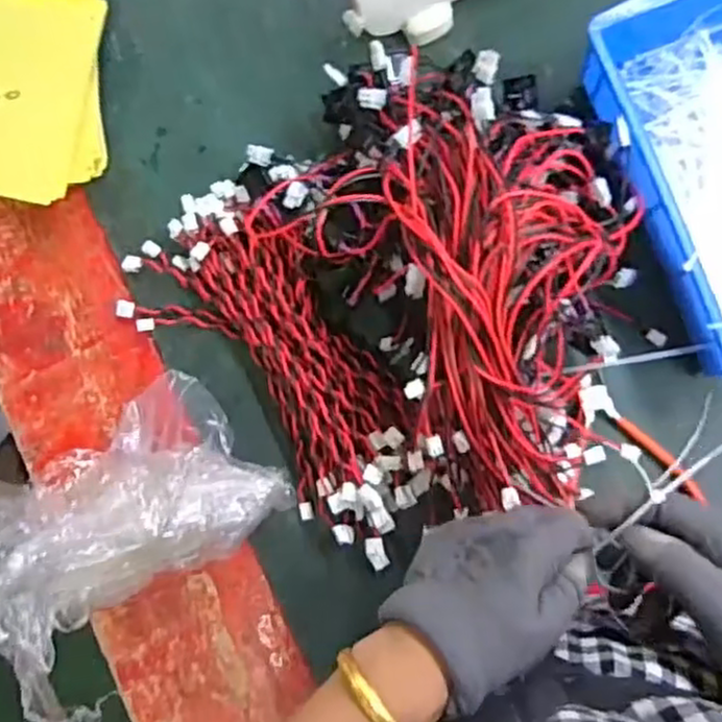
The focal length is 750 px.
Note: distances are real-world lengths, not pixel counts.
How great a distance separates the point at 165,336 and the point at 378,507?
24.6cm

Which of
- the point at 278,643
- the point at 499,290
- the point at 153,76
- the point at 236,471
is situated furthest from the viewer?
the point at 153,76

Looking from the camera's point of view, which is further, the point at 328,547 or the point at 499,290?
the point at 328,547

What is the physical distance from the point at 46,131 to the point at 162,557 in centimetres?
40.3

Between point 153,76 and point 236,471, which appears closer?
point 236,471

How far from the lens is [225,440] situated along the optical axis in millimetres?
630

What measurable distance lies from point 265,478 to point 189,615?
0.537 ft

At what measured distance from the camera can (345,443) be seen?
59.6cm

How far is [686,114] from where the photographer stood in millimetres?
591

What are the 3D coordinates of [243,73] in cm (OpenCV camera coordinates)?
(-10.9, -26.7, 69.7)

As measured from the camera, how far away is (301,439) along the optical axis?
24.73 inches

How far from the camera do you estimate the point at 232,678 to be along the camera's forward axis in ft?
2.100

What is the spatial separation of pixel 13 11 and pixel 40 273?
241 mm

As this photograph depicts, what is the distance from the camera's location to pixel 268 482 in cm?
58.2

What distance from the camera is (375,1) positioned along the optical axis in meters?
0.614

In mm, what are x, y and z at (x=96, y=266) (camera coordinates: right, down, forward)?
(-244, -87, 692)

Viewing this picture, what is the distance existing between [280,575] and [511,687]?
0.279 meters

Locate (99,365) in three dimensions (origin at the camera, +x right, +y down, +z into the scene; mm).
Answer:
(-238, 4, 683)

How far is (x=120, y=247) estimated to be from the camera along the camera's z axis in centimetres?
68.0

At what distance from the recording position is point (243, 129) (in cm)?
68.8

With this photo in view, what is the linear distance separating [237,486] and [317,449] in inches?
3.30

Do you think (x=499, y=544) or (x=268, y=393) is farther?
(x=268, y=393)

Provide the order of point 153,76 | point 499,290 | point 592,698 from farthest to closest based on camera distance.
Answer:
point 153,76
point 499,290
point 592,698
